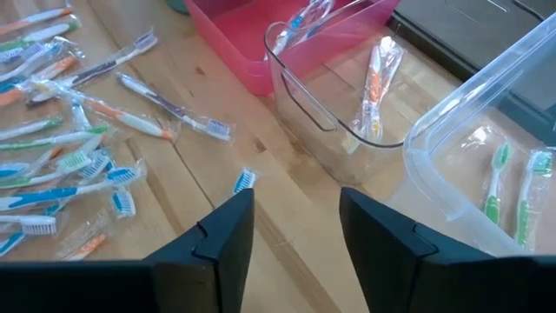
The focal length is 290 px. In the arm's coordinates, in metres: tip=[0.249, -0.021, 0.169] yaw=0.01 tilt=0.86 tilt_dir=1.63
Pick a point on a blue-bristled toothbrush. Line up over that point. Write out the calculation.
Blue-bristled toothbrush: at (122, 176)
Going straight down, the gripper lands at: (298, 266)
Offset right in the picture ≈ -0.171 m
Offset up in the picture ≈ 0.078 m
Picture right, in the arm's axes = (cos(yaw), sin(yaw)) = (cos(0.01), sin(0.01)) = (1.000, 0.010)
Picture up, in the arm's axes = (-sin(yaw), cos(yaw)) = (-0.010, 1.000)
Move = offset right × picture right + offset up × picture up = -0.171 × (1.000, 0.010) + 0.078 × (-0.010, 1.000) = (-0.172, 0.076) m
Target = tip + move = (0.249, -0.021) + (-0.172, 0.076) = (0.077, 0.055) m
Length of the move = √((-0.172)² + 0.076²) = 0.188 m
Lined up already (within 0.02 m)? 0.188 ≥ 0.02, so no
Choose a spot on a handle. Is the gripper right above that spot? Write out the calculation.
Handle: at (288, 78)
Going straight down, the gripper lands at: (298, 266)
Offset right in the picture ≈ -0.005 m
Offset up in the picture ≈ 0.147 m
Picture right, in the arm's axes = (cos(yaw), sin(yaw)) = (cos(0.01), sin(0.01)) = (1.000, 0.010)
Picture up, in the arm's axes = (-sin(yaw), cos(yaw)) = (-0.010, 1.000)
Move = offset right × picture right + offset up × picture up = -0.005 × (1.000, 0.010) + 0.147 × (-0.010, 1.000) = (-0.006, 0.147) m
Target = tip + move = (0.249, -0.021) + (-0.006, 0.147) = (0.243, 0.126) m
Length of the move = √((-0.006)² + 0.147²) = 0.147 m
Lined up (within 0.02 m)? 0.147 ≥ 0.02, so no
